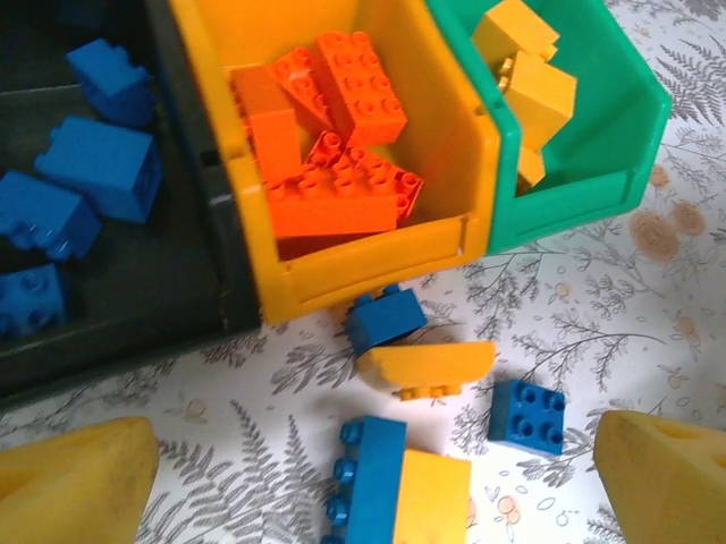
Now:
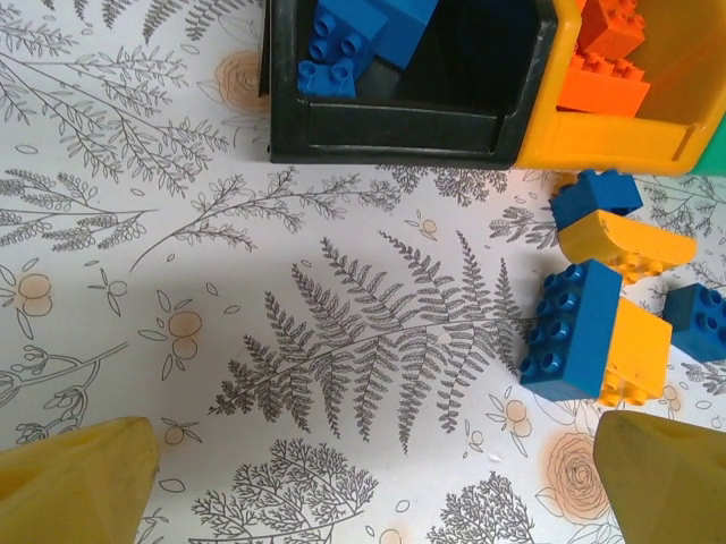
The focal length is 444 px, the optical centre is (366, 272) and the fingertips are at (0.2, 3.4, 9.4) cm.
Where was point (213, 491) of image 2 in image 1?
out of view
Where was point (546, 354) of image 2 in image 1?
[337, 535]
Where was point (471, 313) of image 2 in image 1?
[257, 498]
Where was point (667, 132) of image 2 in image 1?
[441, 230]
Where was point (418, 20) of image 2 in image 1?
[120, 187]
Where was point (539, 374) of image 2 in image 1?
out of view
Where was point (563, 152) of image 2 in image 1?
[319, 294]
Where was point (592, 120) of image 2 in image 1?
[339, 253]
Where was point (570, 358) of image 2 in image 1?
out of view
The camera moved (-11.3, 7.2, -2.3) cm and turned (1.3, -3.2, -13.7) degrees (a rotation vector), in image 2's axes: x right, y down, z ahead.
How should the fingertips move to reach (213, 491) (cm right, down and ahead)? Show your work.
Match in image 1: out of view, so can't triangulate
Estimated depth: about 16.6 cm
Right of the camera = (x - centre x) * depth / focal length = (213 - 366) * 16.6 / 444 = -5.7 cm
Down from the camera = (y - centre y) * depth / focal length = (491 - 272) * 16.6 / 444 = 8.2 cm
Offset = (right, down, depth) - fingertips = (-5.7, 8.2, 16.6) - (0.2, 3.4, 9.4) = (-5.9, 4.8, 7.2) cm
Between the fingers? no
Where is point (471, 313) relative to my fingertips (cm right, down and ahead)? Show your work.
Match in image 1: (257, 498)
Lens distortion: small
Corrected for the turn = (257, 498) rotated by (-1.3, 3.2, 13.7) degrees = (231, 478)
Disparity in x = 231 - 471 = -240 px
Pixels from centre = 231 - 366 = -135 px
Depth = (focal length * move right - pixels from centre * move ahead) / disparity = (444 * (-11.3) - (-135) * (-2.3)) / (-240) = (-5017.2 - 310.5) / (-240) = -5327.7 / (-240) = 22.2 cm
Right of the camera = (x - centre x) * depth / focal length = (471 - 366) * 22.2 / 444 = 5.2 cm
Down from the camera = (y - centre y) * depth / focal length = (313 - 272) * 22.2 / 444 = 2.0 cm
Offset = (right, down, depth) - fingertips = (5.2, 2.0, 22.2) - (0.2, 3.4, 9.4) = (5.0, -1.4, 12.8) cm
Between the fingers? no
